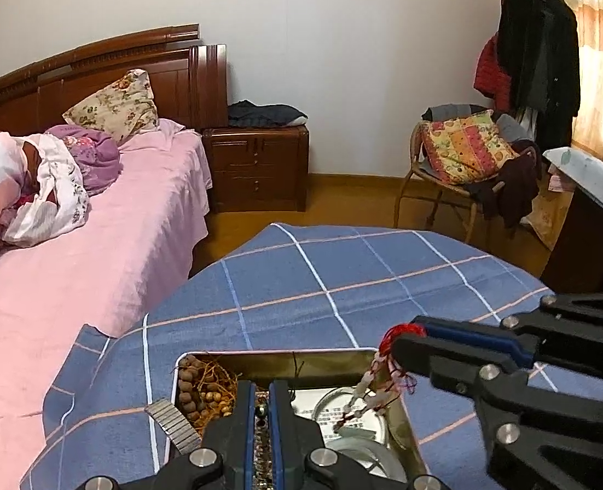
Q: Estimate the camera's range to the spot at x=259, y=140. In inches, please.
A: 64.9
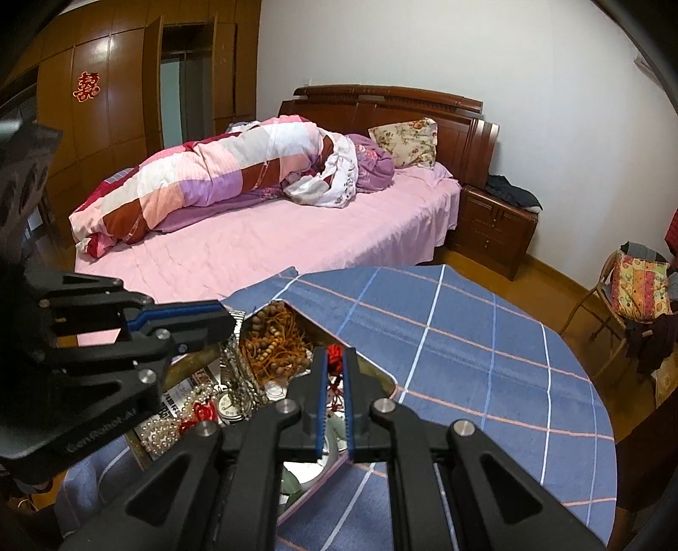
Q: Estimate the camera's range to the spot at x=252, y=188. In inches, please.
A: 35.1
